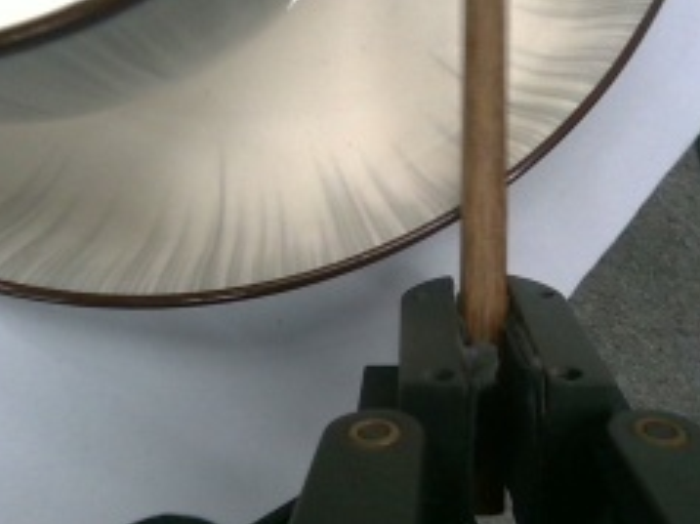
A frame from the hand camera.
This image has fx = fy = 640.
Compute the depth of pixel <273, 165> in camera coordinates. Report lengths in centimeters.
Approx. 12.3 cm.
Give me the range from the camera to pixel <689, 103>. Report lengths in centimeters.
Approx. 13.4 cm.
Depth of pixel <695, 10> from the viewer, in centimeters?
Approx. 13.4 cm.
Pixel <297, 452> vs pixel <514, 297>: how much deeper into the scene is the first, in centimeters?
Approx. 4.2 cm.
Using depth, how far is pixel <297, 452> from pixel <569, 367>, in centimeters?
Approx. 7.6 cm.
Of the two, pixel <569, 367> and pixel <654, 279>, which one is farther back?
Pixel <654, 279>.
